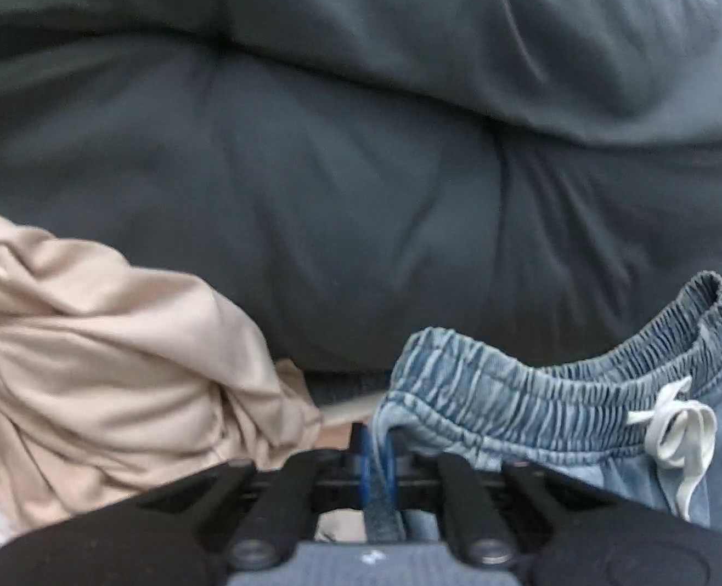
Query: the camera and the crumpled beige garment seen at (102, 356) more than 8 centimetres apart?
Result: Yes.
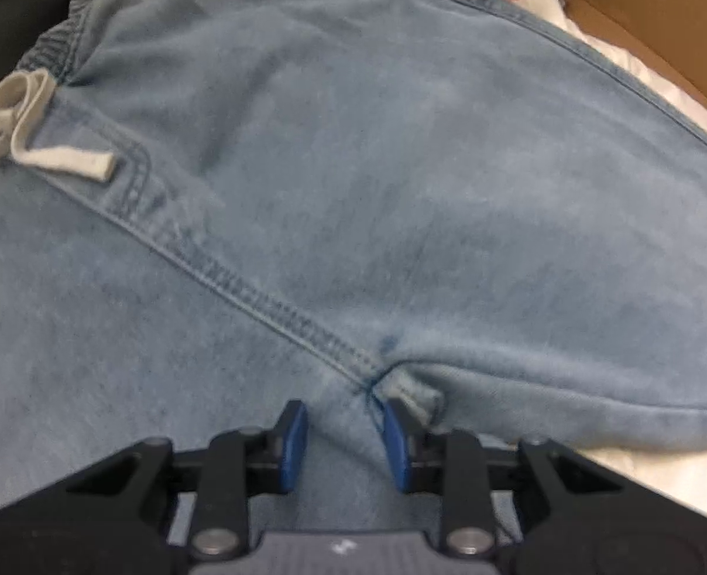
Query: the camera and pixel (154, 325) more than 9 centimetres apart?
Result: Yes.
